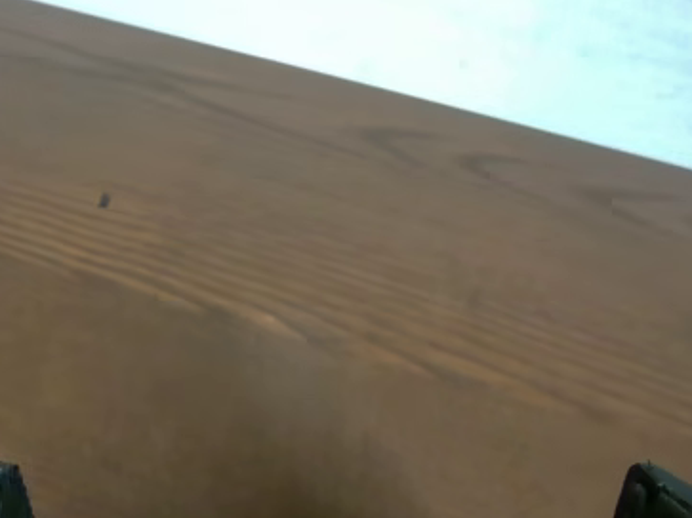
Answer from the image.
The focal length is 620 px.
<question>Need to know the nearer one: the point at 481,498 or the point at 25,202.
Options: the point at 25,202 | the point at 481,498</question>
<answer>the point at 481,498</answer>
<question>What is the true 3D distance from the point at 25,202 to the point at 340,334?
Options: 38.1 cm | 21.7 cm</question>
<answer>21.7 cm</answer>
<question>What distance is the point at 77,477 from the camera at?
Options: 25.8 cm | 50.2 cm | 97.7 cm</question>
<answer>25.8 cm</answer>
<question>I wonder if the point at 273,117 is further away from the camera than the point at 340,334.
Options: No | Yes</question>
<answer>Yes</answer>
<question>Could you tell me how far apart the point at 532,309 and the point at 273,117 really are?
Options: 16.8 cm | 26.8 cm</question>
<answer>26.8 cm</answer>
